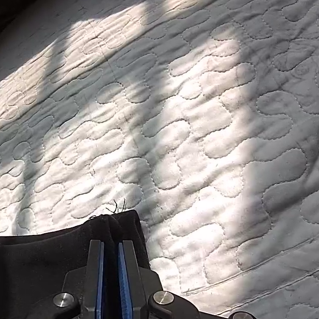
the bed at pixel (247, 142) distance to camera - 135 millimeters
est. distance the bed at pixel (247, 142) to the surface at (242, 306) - 82 millimeters
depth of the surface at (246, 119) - 139 millimeters
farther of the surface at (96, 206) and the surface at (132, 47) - the surface at (132, 47)
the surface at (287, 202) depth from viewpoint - 117 millimeters
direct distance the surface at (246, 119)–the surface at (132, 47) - 105 millimeters
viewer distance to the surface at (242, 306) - 108 millimeters
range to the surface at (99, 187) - 161 millimeters
